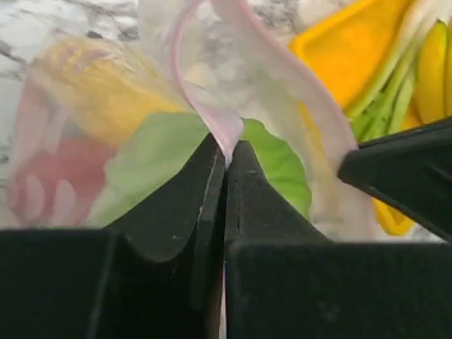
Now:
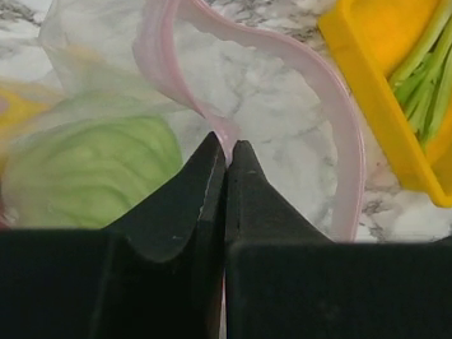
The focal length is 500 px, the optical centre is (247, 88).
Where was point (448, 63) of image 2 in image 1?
[399, 101]
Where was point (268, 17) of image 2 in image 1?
[229, 57]
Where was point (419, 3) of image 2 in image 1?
[371, 47]
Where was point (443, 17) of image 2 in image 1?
[392, 60]
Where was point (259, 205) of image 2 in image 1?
on the gripper
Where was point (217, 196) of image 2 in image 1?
on the gripper
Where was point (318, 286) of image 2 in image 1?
on the gripper
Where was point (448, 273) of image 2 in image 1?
on the gripper
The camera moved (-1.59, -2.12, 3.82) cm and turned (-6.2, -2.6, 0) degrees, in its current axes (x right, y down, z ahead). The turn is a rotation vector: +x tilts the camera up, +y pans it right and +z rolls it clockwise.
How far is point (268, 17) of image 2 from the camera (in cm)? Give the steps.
Match in image 1: (229, 57)
Lens distortion: small
Corrected for the turn = (229, 57) rotated by (6.2, 2.6, 0) degrees = (252, 2)
Shift in x = 252 - 268 = -16 px
Pixels from centre = 252 - 247 = 5 px
Depth = (focal length * move right - pixels from centre * move ahead) / shift = (500 * (-1.59) - 5 * 3.82) / (-16) = (-795 - 19.1) / (-16) = -814.1 / (-16) = 50.9 cm
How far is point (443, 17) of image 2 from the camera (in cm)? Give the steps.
Match in image 1: (392, 60)
Lens distortion: small
Corrected for the turn = (392, 60) rotated by (6.2, 2.6, 0) degrees = (419, 4)
Shift in x = 419 - 443 = -24 px
Pixels from centre = 419 - 247 = 172 px
Depth = (focal length * move right - pixels from centre * move ahead) / shift = (500 * (-1.59) - 172 * 3.82) / (-24) = (-795 - 657.04) / (-24) = -1452.04 / (-24) = 60.5 cm
